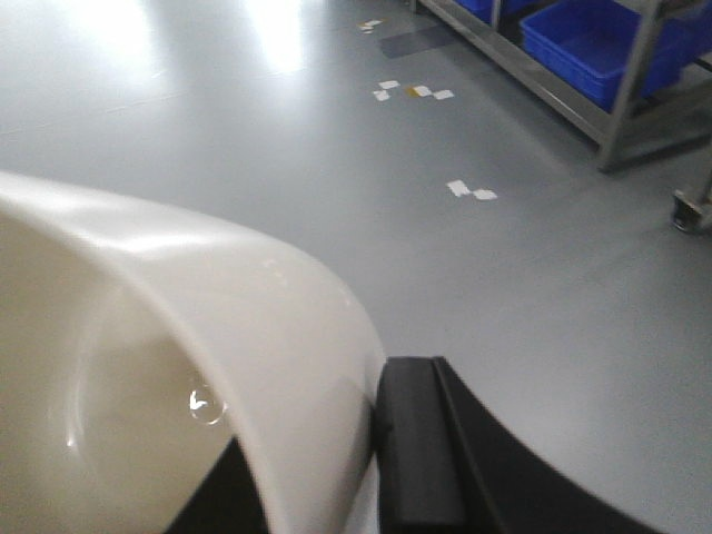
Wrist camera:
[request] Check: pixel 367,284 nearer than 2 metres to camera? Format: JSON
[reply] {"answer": true}
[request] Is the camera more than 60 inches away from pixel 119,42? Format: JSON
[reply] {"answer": true}
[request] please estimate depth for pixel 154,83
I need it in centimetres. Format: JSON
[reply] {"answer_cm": 215.9}
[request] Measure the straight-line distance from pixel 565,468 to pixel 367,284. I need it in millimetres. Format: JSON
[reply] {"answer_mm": 607}
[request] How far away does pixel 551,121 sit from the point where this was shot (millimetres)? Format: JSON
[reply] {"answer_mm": 1742}
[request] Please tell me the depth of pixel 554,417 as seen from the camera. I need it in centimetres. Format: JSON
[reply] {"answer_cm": 114.2}
